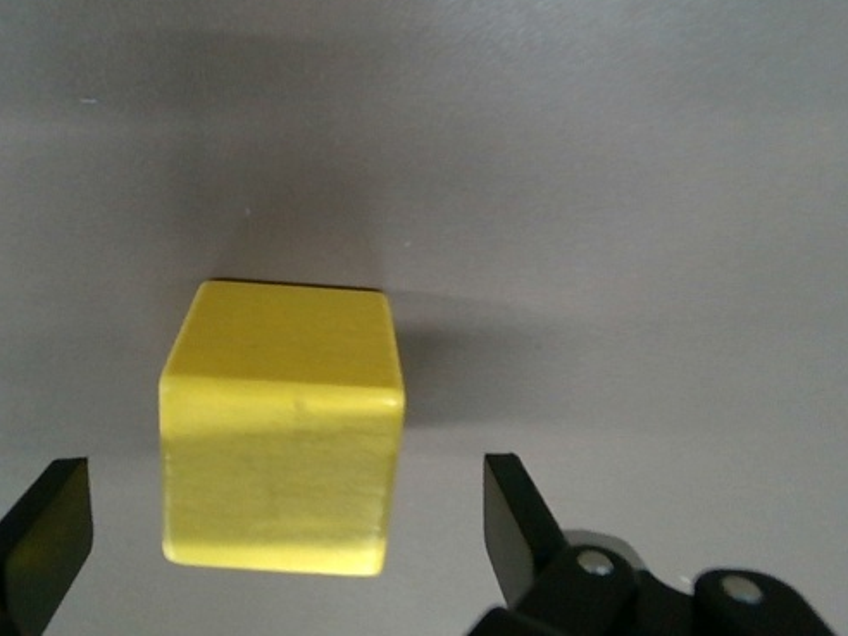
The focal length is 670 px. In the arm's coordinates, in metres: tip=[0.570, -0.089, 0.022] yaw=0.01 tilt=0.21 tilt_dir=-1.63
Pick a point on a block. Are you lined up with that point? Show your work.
Block: at (280, 421)
Where the gripper would land: (287, 467)
Gap right in the picture ≈ 0.001 m
Gap up in the picture ≈ 0.029 m
Picture right, in the arm's axes = (cos(yaw), sin(yaw)) = (cos(0.01), sin(0.01)) = (1.000, 0.010)
Picture up, in the arm's axes = (-sin(yaw), cos(yaw)) = (-0.010, 1.000)
Move = gap right * picture right + gap up * picture up = 0.001 * (1.000, 0.010) + 0.029 * (-0.010, 1.000) = (0.001, 0.029) m
New position = tip + move = (0.570, -0.089) + (0.001, 0.029) = (0.571, -0.060) m
Length of the move = sqrt(0.001^2 + 0.029^2) = 0.029 m
Lined up (within 0.02 m)? 0.029 >= 0.02, so no
